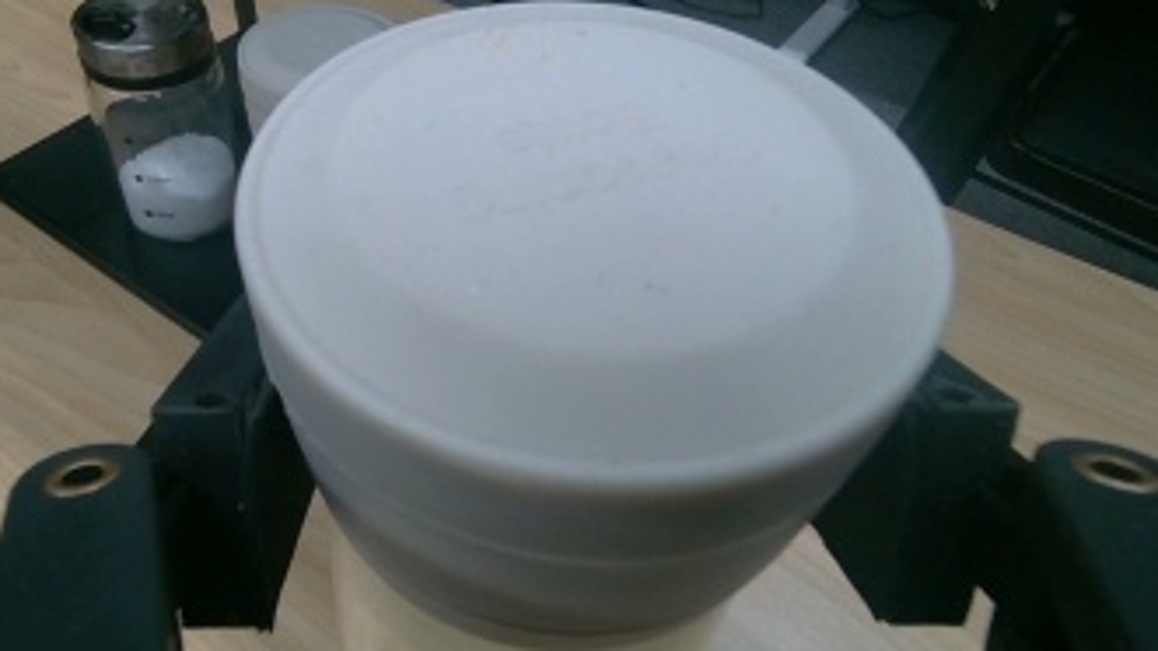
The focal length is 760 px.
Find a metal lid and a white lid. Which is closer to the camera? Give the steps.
Metal lid: at (141, 26), depth: about 31.3 cm
White lid: at (596, 257), depth: about 6.1 cm
Compare the depths: 6.1 < 31.3
Closer: white lid
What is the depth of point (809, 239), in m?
0.063
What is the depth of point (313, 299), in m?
0.058
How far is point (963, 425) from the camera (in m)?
0.068
